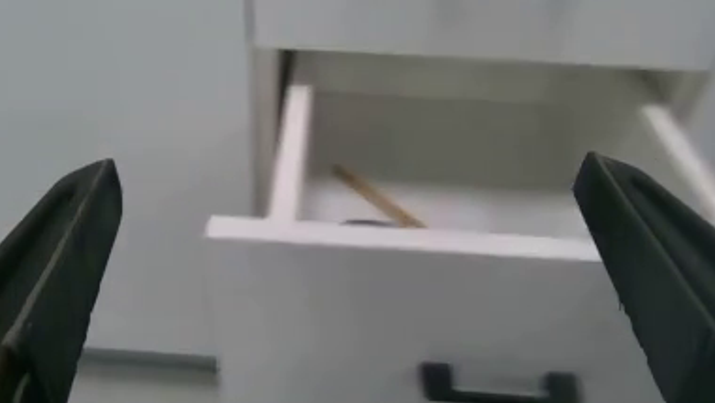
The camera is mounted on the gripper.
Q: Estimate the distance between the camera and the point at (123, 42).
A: 48 centimetres
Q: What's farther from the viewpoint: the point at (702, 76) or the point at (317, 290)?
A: The point at (702, 76)
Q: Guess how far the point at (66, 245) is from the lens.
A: 10 centimetres
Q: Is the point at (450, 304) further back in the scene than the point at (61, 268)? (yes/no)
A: Yes
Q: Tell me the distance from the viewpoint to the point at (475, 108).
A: 75 centimetres
